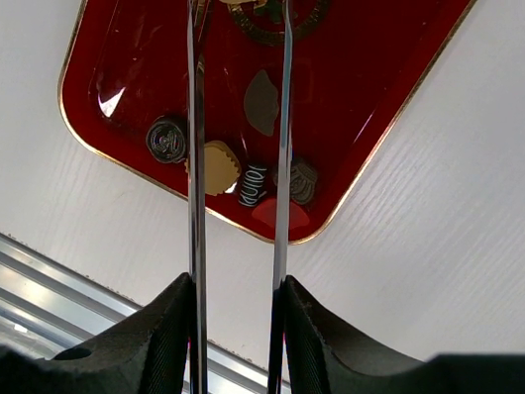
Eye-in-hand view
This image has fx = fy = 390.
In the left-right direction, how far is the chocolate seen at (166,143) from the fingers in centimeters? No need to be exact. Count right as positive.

-4

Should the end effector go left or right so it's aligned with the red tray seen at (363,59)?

right

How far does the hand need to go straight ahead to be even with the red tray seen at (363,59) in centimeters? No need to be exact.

12

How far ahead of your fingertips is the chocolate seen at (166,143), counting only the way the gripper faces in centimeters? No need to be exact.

10

